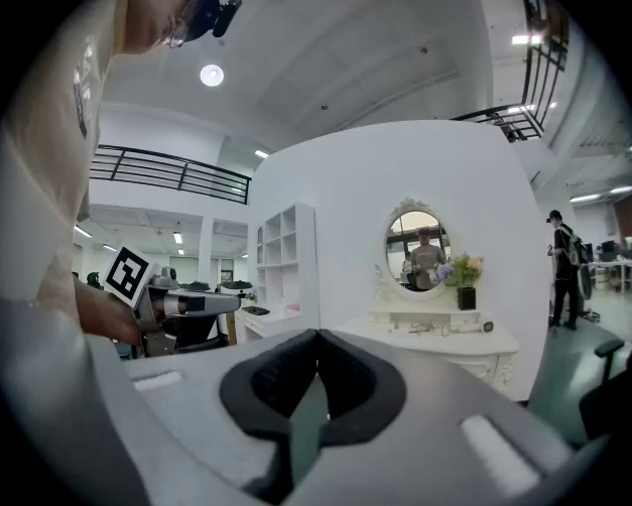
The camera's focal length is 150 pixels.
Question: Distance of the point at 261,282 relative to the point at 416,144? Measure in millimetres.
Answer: 2337 mm or so.

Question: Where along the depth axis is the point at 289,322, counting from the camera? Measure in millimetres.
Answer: 1340 mm or so.

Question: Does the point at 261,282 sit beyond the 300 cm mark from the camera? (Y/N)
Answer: N.

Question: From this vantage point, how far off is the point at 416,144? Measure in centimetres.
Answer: About 95.4 cm.

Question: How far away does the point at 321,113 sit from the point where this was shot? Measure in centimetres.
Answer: Maybe 372.5 cm.

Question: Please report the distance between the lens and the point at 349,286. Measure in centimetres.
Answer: Estimated at 135.0 cm.

